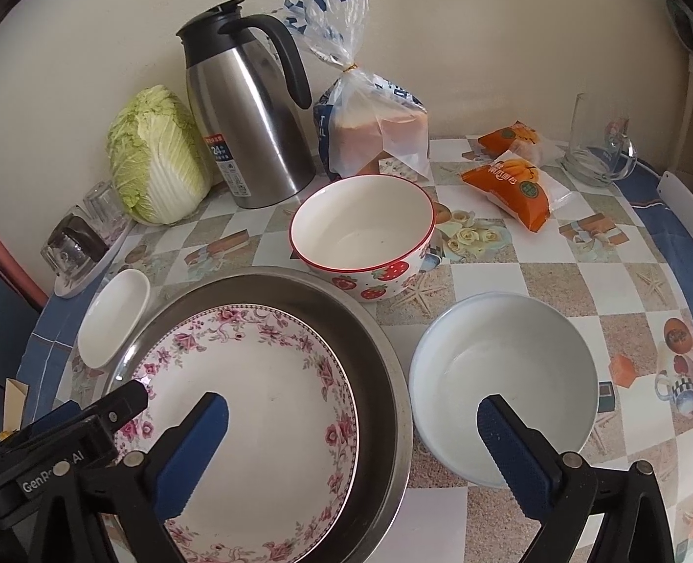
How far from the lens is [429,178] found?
1.132 feet

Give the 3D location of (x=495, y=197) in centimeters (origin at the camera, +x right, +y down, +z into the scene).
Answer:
(15.6, -9.2, 28.3)

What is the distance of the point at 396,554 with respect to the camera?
0.124m

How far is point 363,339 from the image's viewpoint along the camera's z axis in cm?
16.9

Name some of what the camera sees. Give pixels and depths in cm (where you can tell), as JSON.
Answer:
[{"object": "red-rimmed strawberry bowl", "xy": [365, 236], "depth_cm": 29.4}, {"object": "white square bowl", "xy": [115, 319], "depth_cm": 27.0}, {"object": "wide steel basin", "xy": [379, 354], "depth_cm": 15.9}, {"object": "white power strip", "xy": [687, 207]}, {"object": "glass mug", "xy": [599, 148]}, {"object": "bagged loaf", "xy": [379, 129], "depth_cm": 27.2}]

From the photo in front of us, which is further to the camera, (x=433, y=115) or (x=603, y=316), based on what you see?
(x=433, y=115)

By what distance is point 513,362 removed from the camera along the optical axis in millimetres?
172

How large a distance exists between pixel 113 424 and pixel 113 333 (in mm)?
224

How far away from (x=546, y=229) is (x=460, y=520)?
27.8 cm

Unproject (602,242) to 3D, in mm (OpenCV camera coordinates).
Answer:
(277, -50, 237)

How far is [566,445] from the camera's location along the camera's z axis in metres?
0.110

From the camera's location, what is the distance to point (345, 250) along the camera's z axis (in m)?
0.289

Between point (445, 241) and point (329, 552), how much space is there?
26.5 centimetres

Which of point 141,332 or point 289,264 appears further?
point 289,264

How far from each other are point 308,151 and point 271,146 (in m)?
0.067

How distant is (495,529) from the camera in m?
0.121

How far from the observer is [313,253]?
0.260 m

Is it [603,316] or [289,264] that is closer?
[603,316]
